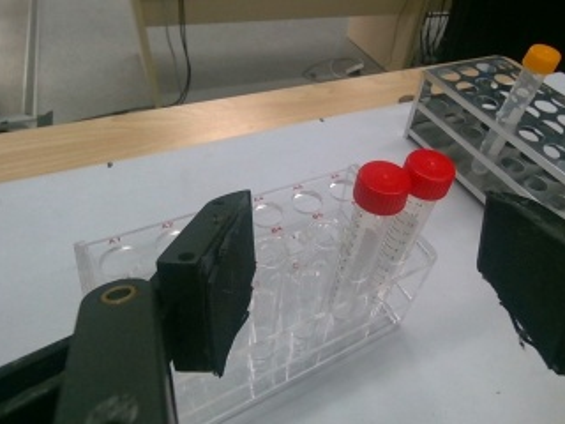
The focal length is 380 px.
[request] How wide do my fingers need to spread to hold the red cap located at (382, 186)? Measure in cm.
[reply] 1.9
